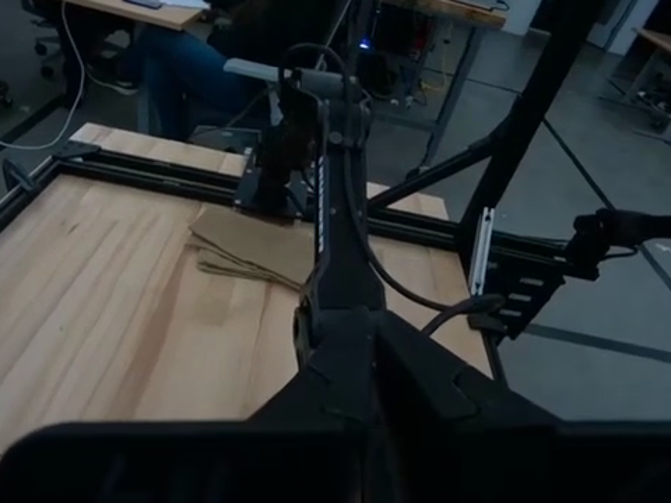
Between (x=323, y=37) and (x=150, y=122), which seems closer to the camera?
(x=323, y=37)

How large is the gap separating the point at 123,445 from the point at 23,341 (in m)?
0.600

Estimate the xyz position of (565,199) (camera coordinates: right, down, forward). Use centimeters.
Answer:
(171.0, -38.9, 337.3)

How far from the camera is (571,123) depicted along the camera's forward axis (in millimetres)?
4888

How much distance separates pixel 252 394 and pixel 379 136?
2940 millimetres

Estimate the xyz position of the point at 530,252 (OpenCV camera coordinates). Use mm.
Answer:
(387, 2, 901)

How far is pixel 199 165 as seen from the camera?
87.4 centimetres

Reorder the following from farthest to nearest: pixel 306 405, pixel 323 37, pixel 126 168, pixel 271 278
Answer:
1. pixel 323 37
2. pixel 126 168
3. pixel 271 278
4. pixel 306 405

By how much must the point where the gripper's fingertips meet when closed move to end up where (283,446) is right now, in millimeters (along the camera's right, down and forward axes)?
(-13, -5, -75)

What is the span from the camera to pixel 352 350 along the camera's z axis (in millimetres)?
82

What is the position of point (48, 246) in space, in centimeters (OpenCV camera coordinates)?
(-41.0, -0.7, 63.7)

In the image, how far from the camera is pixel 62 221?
0.683m

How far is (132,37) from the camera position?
84.56 inches

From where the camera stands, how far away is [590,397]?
1.929 meters

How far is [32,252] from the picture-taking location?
0.623 meters

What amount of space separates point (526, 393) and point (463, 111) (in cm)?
283.8

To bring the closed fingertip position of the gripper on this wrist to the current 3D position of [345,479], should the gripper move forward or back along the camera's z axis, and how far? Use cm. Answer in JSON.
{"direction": "back", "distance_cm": 7.2}

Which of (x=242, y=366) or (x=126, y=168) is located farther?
(x=126, y=168)

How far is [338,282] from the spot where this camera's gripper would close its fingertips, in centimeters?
25.5

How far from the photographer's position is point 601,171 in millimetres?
3993

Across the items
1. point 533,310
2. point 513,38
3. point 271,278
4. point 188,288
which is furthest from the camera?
point 513,38

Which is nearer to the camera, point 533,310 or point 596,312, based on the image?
point 533,310

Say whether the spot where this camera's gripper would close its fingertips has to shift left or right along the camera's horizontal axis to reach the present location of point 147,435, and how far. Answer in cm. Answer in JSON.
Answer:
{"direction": "left", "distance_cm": 2.3}

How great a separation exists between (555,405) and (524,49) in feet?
17.514

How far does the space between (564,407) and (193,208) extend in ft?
5.746

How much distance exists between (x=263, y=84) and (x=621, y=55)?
6.178 metres

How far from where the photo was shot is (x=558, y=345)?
2135 millimetres
